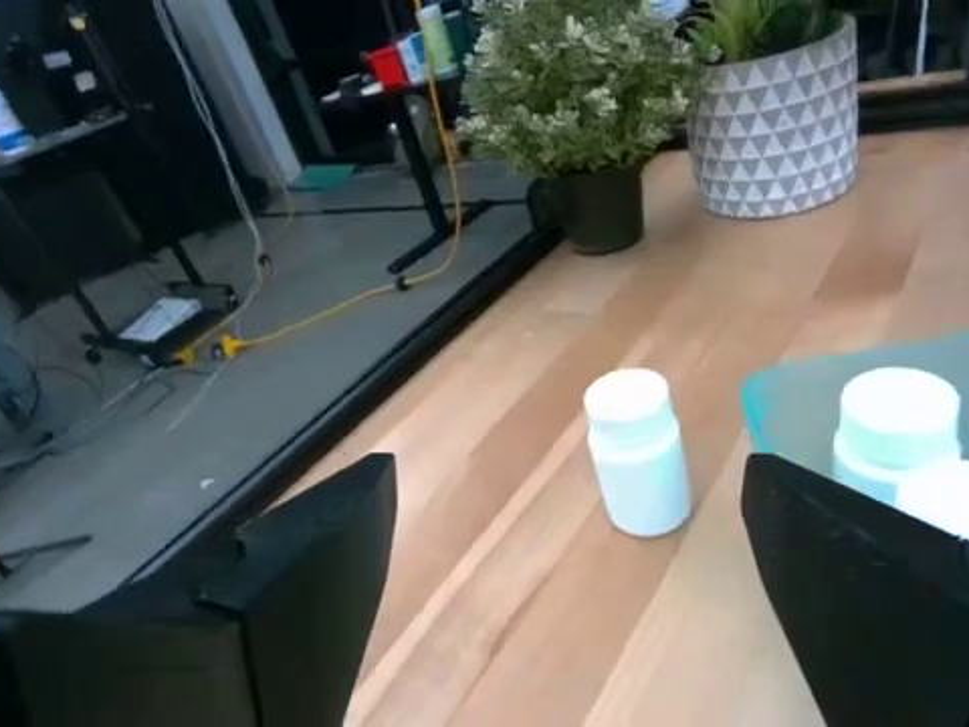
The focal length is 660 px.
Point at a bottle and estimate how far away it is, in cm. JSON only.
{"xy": [634, 431], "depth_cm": 26.6}
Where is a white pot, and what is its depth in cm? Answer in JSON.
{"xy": [774, 128], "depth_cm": 48.4}
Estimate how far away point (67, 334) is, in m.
3.33
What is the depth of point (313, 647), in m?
0.07
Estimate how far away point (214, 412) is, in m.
2.35
